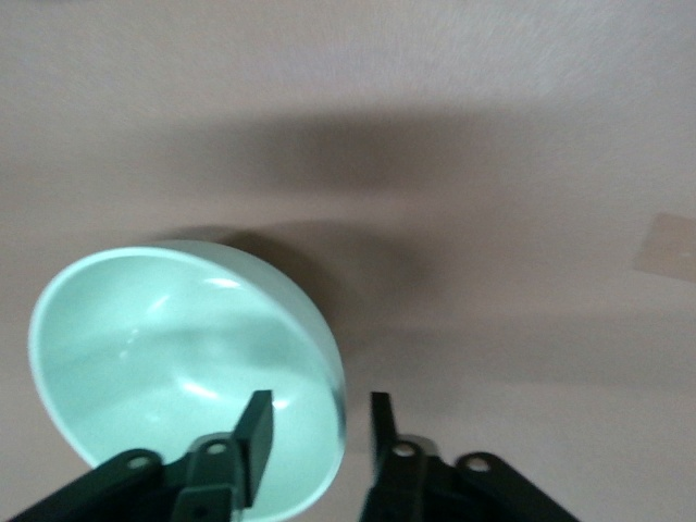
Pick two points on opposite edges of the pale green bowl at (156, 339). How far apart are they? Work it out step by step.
True size ≈ 12.8 cm
Opposite edges: (33, 311), (343, 420)
Size in pixels = √((343 − 33)² + (420 − 311)²) = 329 px
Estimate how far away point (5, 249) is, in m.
0.228
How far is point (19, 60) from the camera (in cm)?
18.5
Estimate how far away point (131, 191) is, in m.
0.200
